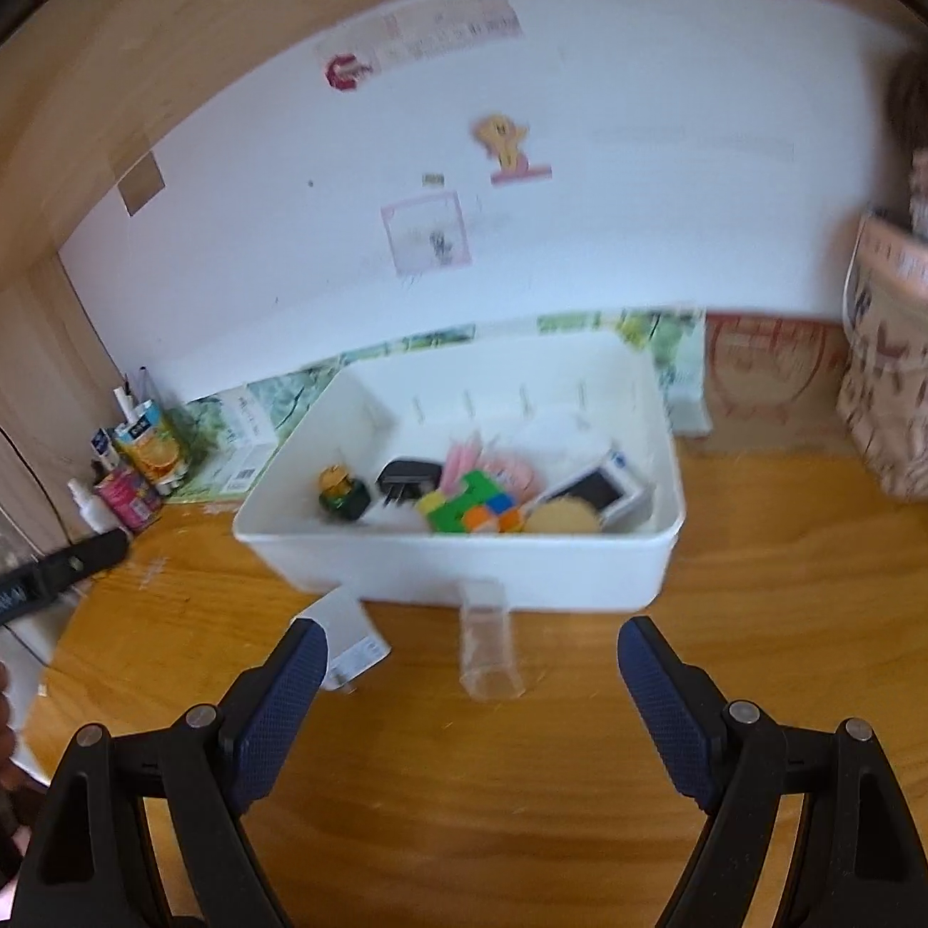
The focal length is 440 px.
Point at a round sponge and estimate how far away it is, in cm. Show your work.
Position in the image: (565, 518)
Edges: (528, 515), (598, 515)
Size in the image = 598 - 528 = 70 px
Physical size: about 4.8 cm
Depth = focal length * physical size / size in the image = 440 * 4.8 / 70 = 30.2 cm
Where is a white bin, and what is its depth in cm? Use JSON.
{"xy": [490, 565], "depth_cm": 25.3}
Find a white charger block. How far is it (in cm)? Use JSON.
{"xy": [347, 632], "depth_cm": 28.1}
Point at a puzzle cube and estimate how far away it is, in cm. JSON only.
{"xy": [465, 504], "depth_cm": 30.2}
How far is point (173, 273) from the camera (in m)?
0.387
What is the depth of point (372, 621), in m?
0.322
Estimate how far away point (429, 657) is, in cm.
28.9
